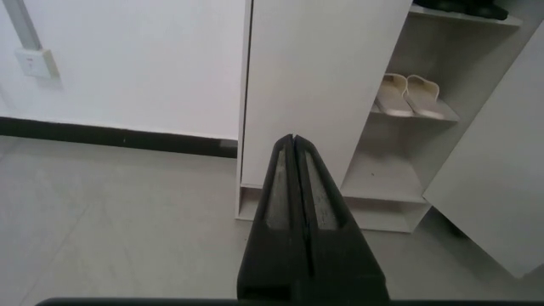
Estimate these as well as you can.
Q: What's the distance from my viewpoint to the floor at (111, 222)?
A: 70.4 cm
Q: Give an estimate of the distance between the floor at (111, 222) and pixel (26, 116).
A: 47.0 cm
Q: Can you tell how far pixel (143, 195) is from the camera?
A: 77.8 cm
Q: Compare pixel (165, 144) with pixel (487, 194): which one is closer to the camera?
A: Pixel (487, 194)
